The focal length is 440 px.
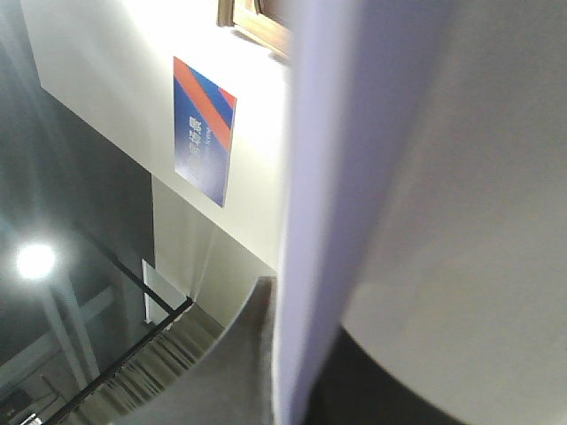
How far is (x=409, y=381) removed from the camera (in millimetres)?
758

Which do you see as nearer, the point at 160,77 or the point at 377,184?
the point at 377,184

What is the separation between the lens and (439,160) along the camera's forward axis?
34.6 cm

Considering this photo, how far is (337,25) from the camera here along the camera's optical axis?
0.181 m

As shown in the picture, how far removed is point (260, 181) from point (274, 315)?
150.9cm

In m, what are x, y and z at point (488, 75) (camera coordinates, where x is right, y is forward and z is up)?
(0.157, 0.332, 0.093)

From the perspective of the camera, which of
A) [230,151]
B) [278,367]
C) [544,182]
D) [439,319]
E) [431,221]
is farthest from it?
[230,151]

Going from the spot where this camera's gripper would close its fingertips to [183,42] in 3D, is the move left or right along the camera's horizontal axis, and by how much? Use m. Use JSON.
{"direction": "left", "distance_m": 0.328}

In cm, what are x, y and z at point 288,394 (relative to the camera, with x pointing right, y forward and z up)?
(0.2, 9.7, -4.4)

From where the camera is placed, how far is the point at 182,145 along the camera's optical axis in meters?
1.790

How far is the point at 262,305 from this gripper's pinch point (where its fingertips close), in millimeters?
23

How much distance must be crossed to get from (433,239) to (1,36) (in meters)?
2.650

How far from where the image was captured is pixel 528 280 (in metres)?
0.420

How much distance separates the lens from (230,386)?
0.067m

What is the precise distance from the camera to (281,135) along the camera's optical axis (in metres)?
1.391

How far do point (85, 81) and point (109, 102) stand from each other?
0.163 m

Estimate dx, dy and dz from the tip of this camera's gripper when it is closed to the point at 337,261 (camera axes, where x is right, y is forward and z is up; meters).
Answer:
(0.028, 0.097, -0.002)

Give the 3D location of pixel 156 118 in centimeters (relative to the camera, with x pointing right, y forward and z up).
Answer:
(-51.6, 180.2, 33.0)

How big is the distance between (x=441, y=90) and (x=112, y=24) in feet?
5.450

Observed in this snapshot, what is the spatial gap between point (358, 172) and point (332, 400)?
0.198 m

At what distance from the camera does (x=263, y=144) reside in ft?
4.861

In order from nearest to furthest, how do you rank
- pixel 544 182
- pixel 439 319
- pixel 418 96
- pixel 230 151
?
pixel 418 96 < pixel 544 182 < pixel 439 319 < pixel 230 151

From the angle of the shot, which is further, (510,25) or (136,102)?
(136,102)

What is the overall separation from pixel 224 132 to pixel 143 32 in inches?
18.03

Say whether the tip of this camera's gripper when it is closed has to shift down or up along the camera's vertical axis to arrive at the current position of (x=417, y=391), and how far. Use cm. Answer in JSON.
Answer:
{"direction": "down", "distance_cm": 31.2}

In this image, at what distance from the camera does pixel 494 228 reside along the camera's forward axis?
1.317 ft

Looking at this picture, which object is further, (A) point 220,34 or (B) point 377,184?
(A) point 220,34
